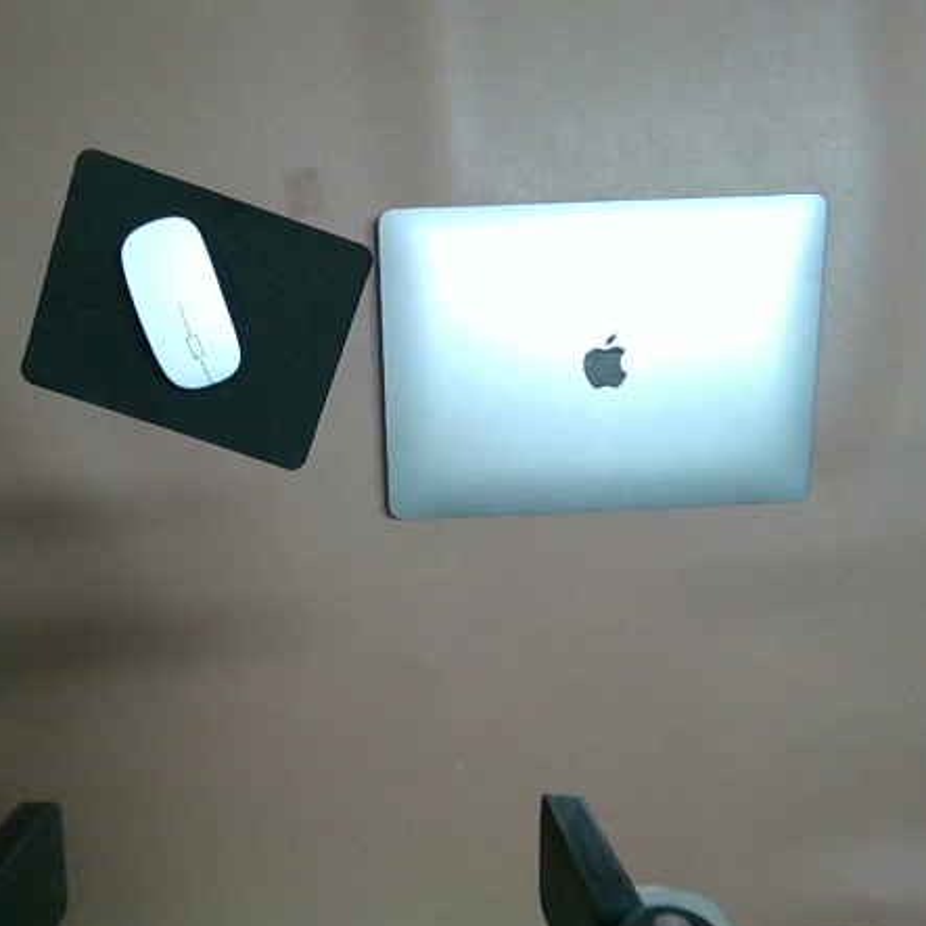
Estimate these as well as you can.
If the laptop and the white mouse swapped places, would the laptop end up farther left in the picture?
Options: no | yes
yes
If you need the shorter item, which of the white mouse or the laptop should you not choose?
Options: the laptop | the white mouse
the laptop
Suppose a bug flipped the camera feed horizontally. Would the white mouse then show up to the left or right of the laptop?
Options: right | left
right
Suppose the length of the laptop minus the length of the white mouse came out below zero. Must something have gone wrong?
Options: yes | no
yes
